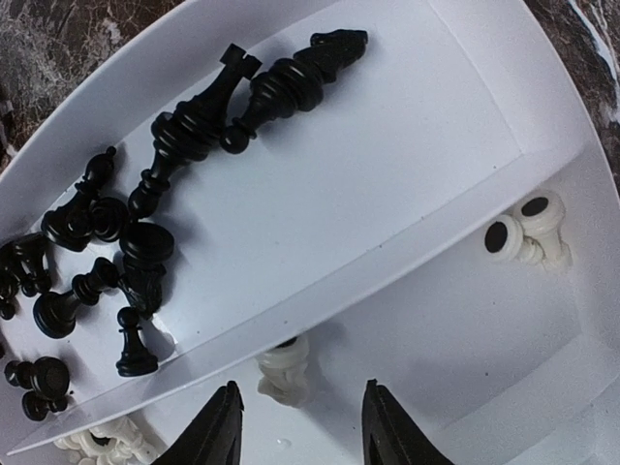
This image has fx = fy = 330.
hand lateral shift for the white compartmented tray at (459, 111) ... Right: 50 millimeters.
tool tip to the white compartmented tray along axis ... 39 millimeters.
the white pawn at (507, 244) approach depth from the fingertips ... 15 millimeters.
lateral move to align with the white pawn at (507, 244) ... Right: 61 millimeters.
tool-frame up/down offset to the white pawn at (507, 244) ... Up: 47 millimeters.
required vertical fingertip shift to the white compartmented tray, wrist frame ... Up: 82 millimeters.
